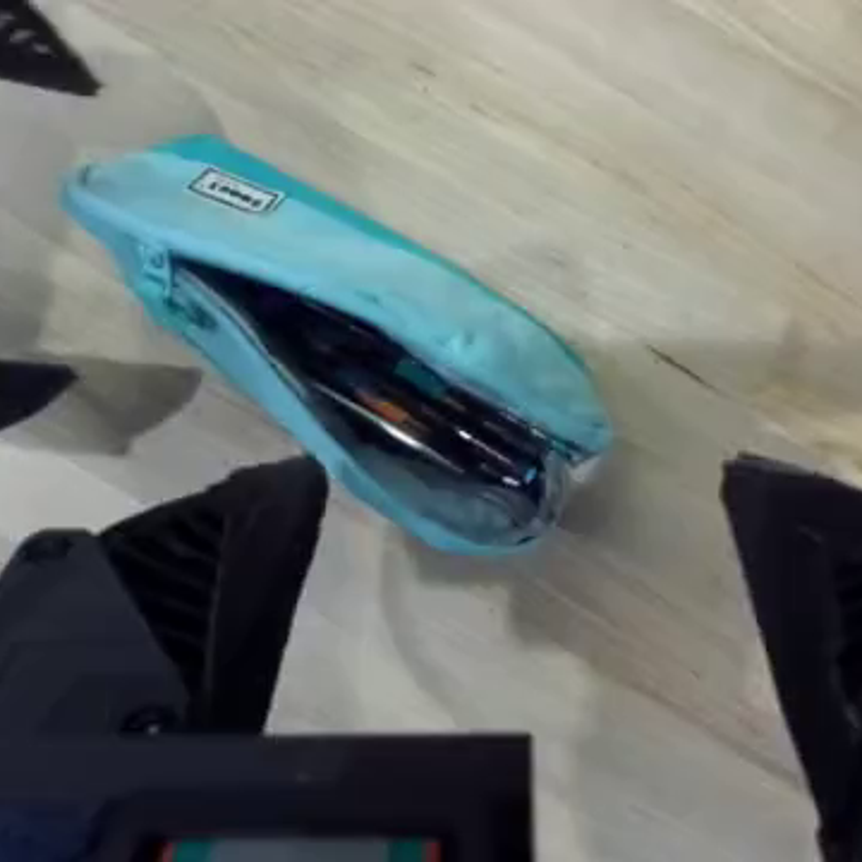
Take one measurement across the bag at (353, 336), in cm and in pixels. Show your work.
Physical span ≈ 22.8 cm
Edges: (119, 156), (563, 497)
Span in pixels = sqrt((563 - 119)^2 + (497 - 156)^2) = 560 px
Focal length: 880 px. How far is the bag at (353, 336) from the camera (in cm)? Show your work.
Depth = focal length * physical span / span in pixels = 880 * 22.8 / 560 = 35.8 cm
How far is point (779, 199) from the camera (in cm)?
38.7
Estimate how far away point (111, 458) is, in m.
0.406
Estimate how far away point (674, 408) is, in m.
0.391
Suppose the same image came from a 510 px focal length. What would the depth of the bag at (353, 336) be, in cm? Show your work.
Depth = focal length * physical span / span in pixels = 510 * 22.8 / 560 = 20.8 cm
